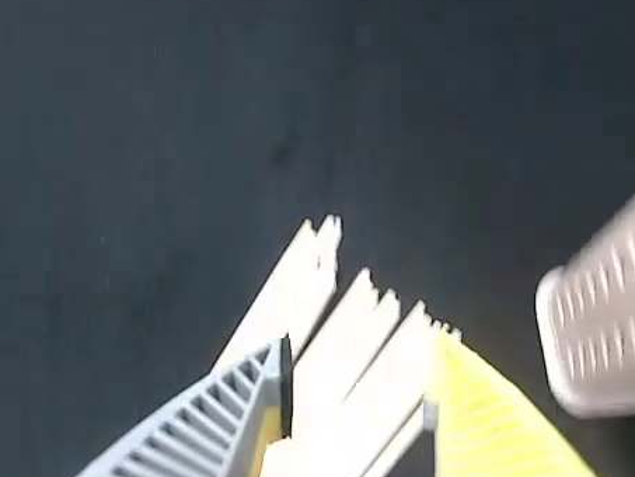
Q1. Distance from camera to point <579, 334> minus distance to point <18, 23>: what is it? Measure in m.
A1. -0.122

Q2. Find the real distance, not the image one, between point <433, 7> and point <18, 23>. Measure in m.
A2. 0.264

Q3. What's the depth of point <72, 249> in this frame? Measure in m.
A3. 0.367

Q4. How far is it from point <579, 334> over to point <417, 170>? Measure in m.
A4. 0.128

